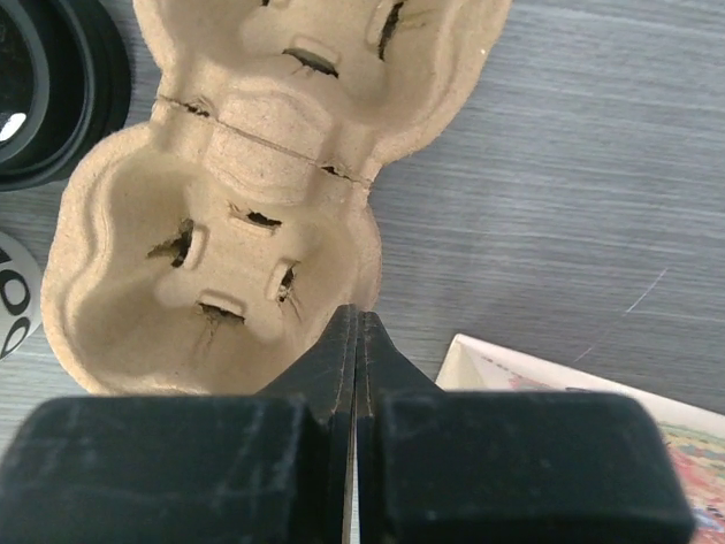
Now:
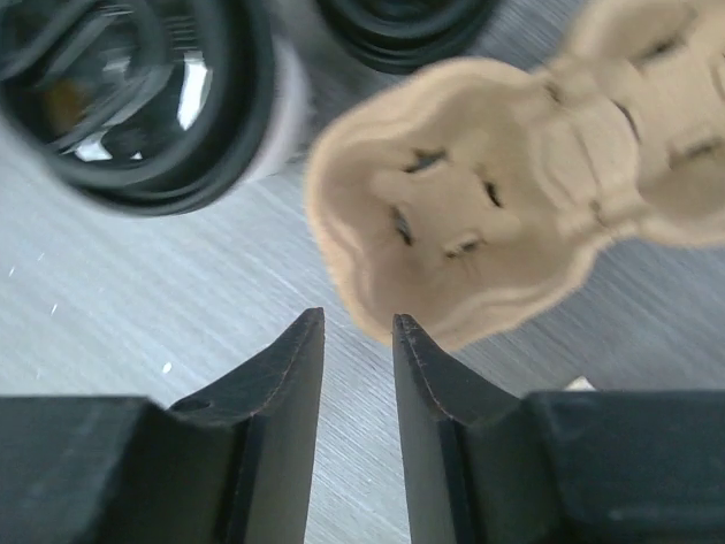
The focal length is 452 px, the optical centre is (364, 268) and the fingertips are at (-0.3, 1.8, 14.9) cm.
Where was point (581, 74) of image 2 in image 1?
[202, 68]
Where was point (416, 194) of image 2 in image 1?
[204, 276]
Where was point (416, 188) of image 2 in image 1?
[198, 271]
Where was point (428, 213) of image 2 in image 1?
[229, 281]
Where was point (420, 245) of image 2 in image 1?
[250, 312]
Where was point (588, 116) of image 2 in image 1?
[234, 109]
